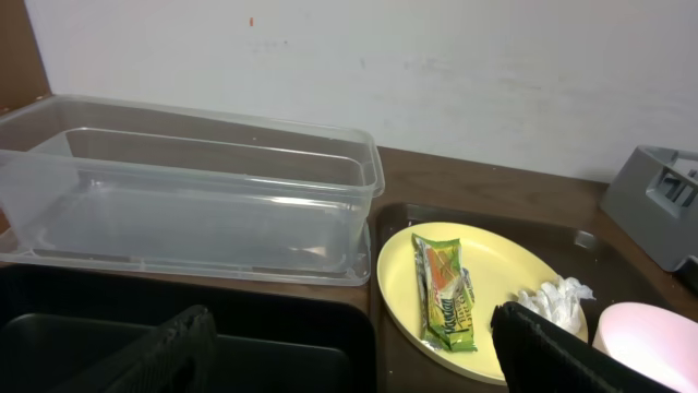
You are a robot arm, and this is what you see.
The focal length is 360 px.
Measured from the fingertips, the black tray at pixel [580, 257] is 42.4 cm away.
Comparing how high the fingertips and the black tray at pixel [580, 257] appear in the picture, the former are lower.
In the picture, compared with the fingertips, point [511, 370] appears lower.
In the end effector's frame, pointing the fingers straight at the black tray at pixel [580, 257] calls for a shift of 27.2 cm to the right and 17.5 cm down.
